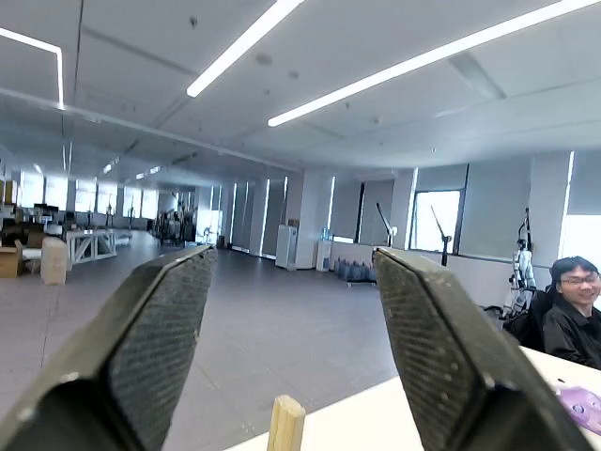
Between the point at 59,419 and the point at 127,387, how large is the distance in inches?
0.41

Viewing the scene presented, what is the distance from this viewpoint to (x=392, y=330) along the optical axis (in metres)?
0.08

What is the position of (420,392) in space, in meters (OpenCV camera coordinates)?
(0.029, 0.036, 0.068)

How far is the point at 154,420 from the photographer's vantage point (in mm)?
63

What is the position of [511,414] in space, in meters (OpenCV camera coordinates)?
(0.036, 0.029, 0.048)

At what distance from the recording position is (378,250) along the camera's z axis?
0.09 metres

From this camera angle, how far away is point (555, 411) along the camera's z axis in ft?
0.14

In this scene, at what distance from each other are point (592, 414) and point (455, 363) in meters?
1.01

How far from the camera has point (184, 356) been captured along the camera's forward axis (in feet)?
0.26

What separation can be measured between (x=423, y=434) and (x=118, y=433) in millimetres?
66

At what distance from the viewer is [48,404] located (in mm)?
44

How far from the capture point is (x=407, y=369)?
0.07 metres

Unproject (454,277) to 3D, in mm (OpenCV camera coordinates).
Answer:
(36, 9, 67)

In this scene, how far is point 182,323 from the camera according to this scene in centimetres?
7.6

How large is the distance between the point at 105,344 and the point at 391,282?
0.07 meters

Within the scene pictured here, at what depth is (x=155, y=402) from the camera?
0.207 ft
